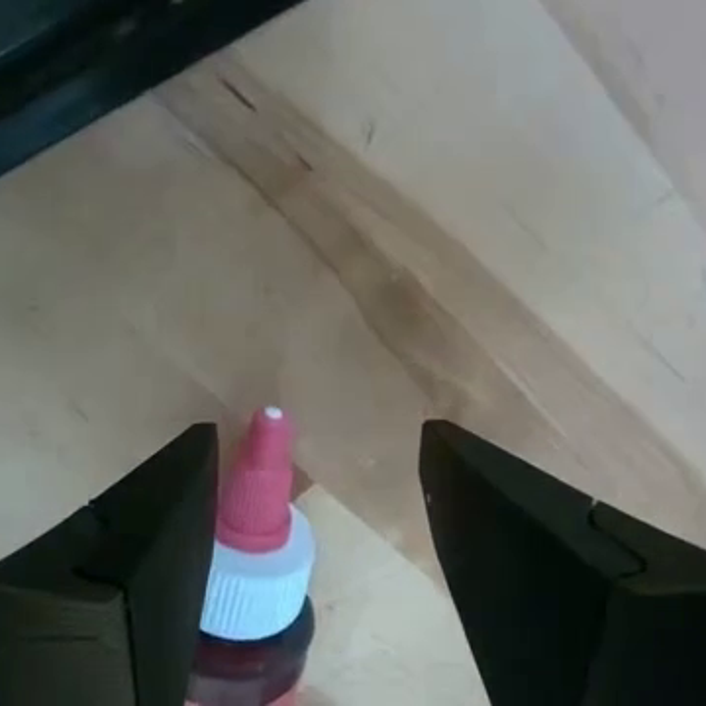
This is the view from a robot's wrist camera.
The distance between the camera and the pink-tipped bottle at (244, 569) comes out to 120 millimetres.
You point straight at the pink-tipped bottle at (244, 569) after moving 16 millimetres to the left and 25 millimetres down.
